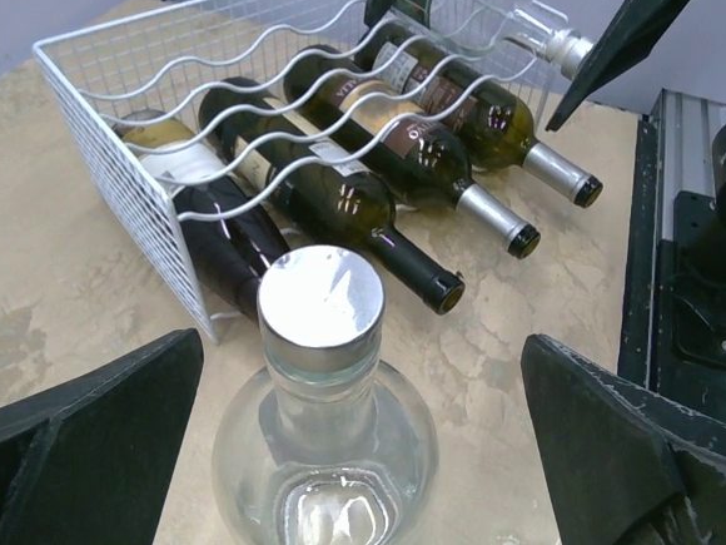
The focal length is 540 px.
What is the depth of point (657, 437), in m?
0.079
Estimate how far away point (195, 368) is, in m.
0.145
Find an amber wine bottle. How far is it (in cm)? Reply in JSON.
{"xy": [334, 198], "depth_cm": 40.9}
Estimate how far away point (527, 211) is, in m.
0.515
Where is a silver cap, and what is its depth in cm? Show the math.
Pixel: (319, 288)
Endpoints: (321, 246), (321, 372)
Apparent size = 372 - 246 = 126 px
Physical size ≈ 3.4 cm
Depth = focal length × physical size / apparent size = 540 × 3.4 / 126 = 14.6 cm
